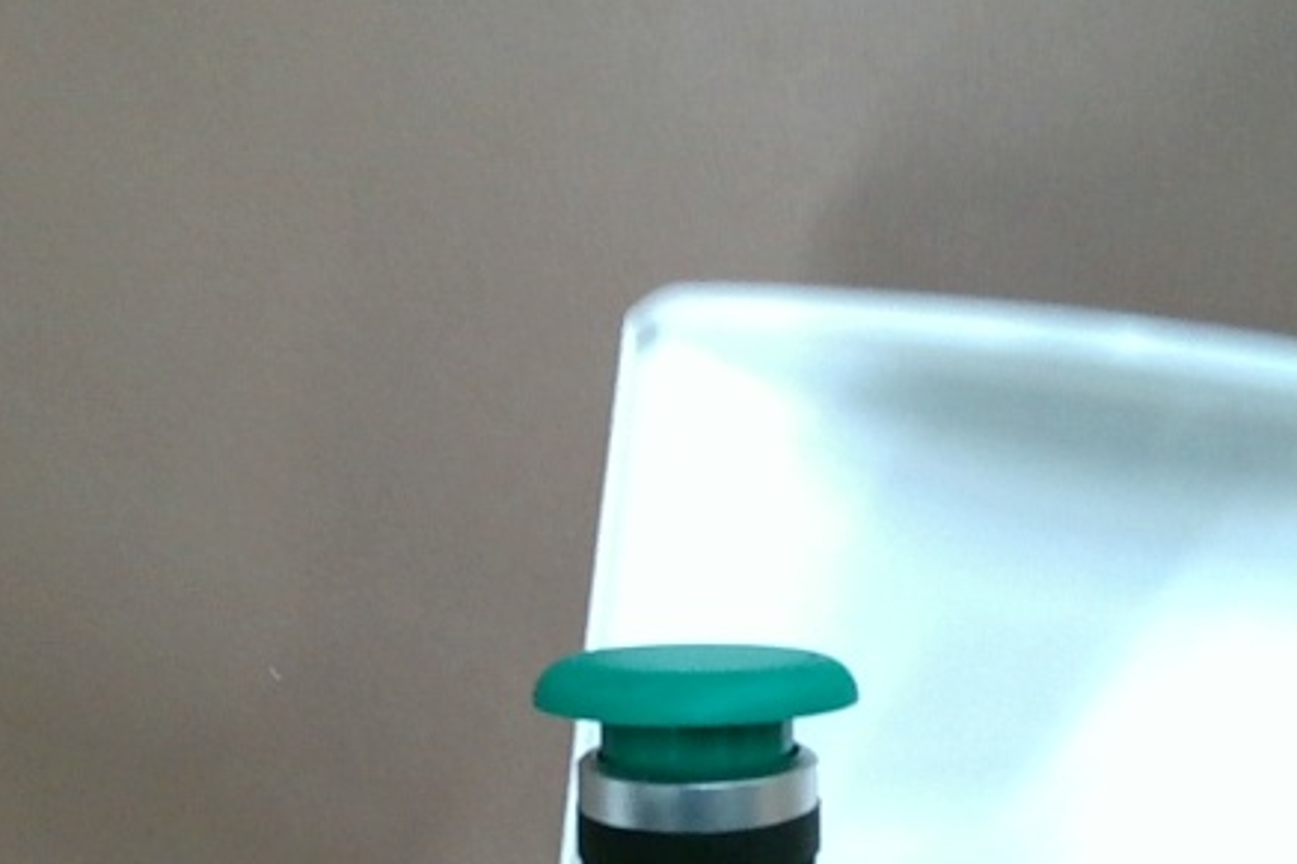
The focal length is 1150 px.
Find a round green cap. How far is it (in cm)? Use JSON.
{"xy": [698, 708], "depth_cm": 13.6}
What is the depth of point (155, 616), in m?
0.311
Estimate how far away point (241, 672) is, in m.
0.314
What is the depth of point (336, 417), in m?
0.303
